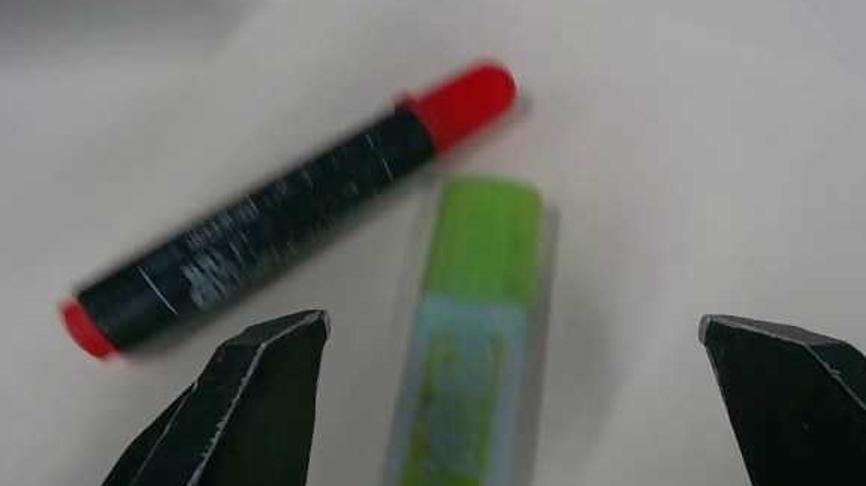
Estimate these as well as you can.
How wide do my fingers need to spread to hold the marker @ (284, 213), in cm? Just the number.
2.0
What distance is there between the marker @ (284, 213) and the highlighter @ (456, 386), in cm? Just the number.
6.0
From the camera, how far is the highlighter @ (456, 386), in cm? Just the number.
13.0
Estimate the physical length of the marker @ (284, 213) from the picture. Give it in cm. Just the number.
12.9
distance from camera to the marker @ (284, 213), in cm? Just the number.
14.6
